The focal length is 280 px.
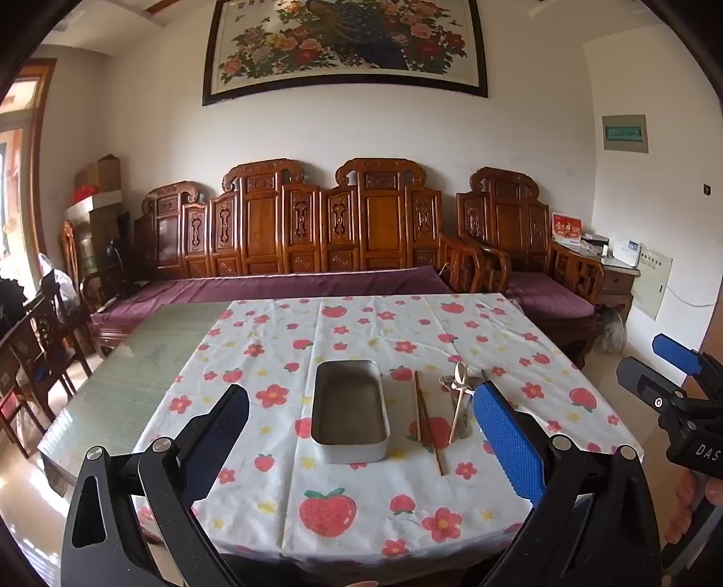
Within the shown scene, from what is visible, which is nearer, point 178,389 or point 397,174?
point 178,389

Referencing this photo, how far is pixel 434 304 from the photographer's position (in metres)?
0.904

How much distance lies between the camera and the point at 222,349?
670 mm

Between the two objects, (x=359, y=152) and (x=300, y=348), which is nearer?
(x=300, y=348)

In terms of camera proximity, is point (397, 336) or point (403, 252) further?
point (403, 252)

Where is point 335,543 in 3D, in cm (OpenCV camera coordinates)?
(-3.3, 30.8, 26.3)

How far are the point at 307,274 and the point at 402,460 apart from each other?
1254 mm

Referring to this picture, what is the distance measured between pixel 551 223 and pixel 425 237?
957mm

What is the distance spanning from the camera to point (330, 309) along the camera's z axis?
2.887ft

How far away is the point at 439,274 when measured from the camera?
1.461m

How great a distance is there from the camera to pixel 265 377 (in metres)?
0.578

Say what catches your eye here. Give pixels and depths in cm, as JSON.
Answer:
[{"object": "empty metal box", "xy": [350, 409], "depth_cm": 49.9}, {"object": "carved wooden sofa", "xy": [316, 235], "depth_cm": 152.3}, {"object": "strawberry-print tablecloth", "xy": [362, 510], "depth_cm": 31.3}]

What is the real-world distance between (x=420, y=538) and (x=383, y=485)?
0.104 meters

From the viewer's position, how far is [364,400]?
1.712 ft

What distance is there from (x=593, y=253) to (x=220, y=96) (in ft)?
8.644

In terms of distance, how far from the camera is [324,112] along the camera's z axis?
1.319m

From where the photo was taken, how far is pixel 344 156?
56.63 inches

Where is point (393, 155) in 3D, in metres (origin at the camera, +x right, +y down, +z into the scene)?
(0.191, -0.886, 1.440)
